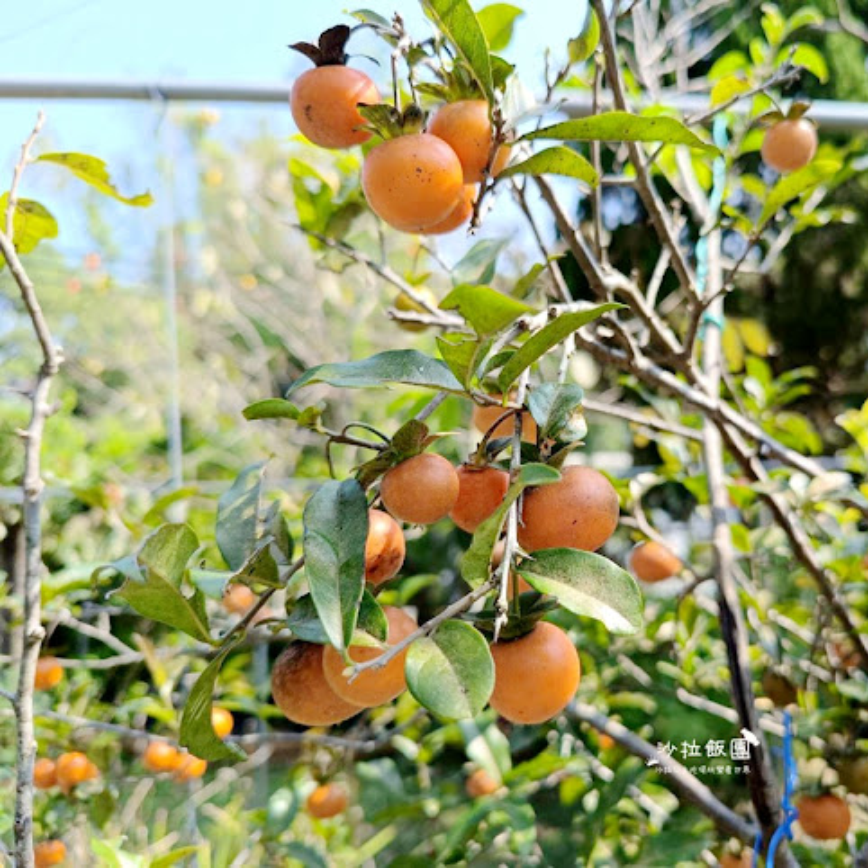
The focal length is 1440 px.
Which object has the greater depth, the green leaf seen at (623, 130) or the blue rope seen at (714, 215)? blue rope
Which object has the greater depth, the surface at (470, 146) or the tree branch seen at (669, 771)? tree branch seen at (669, 771)
How far away does the surface at (528, 510) sit from the point where this was shot? I need it in centimeters. A rough figure will do. Digits only. 68
Give me the depth of the surface at (325, 103). I need it in centimeters. A rough figure will do. Digits only. 75
Roughly how far is the blue rope seen at (714, 215) from the tree branch seen at (669, 771) in the actual scene? I need it in centimeters. A rough figure will do. Digits only. 41
How much distance separates the camera from the surface at (236, 530)? I need it in centimeters. A rough figure will do. Digits only. 72
I want to know how far the green leaf seen at (623, 130) is from the surface at (236, 530). I need it in centimeters. A rough figure will do. Digits only. 28
